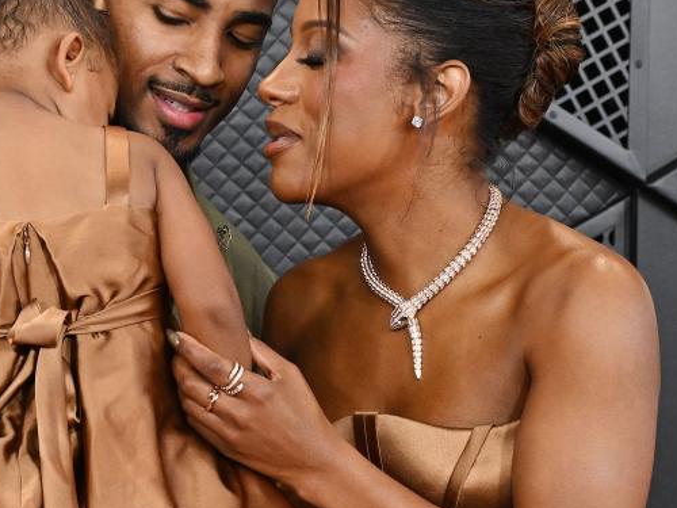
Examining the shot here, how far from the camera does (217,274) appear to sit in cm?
156

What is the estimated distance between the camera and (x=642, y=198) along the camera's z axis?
106 inches

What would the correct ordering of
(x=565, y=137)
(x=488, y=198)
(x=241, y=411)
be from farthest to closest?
(x=565, y=137)
(x=488, y=198)
(x=241, y=411)

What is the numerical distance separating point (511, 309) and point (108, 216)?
0.49m

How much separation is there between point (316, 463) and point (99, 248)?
1.06 ft

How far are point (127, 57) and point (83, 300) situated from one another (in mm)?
562

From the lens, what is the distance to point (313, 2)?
70.0 inches

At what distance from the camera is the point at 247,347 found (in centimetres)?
159

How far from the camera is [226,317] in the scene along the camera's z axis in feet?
5.09

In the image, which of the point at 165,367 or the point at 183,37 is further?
the point at 183,37

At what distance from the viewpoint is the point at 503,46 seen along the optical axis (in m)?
1.78

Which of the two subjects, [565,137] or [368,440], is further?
[565,137]

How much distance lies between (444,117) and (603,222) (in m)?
0.99

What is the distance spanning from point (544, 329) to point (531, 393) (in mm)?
74

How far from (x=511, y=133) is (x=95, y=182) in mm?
580

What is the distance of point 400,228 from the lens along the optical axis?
179 centimetres

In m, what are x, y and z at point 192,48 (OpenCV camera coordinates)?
(-0.20, -0.28, 1.99)

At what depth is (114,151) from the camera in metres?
1.54

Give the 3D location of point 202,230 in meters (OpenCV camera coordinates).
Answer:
(-0.15, -0.03, 1.57)

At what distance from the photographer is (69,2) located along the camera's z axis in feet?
5.53

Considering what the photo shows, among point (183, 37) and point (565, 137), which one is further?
point (565, 137)

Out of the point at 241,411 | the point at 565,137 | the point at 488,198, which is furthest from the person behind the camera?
the point at 565,137

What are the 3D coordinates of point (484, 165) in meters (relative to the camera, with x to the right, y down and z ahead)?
(0.18, -0.11, 1.82)
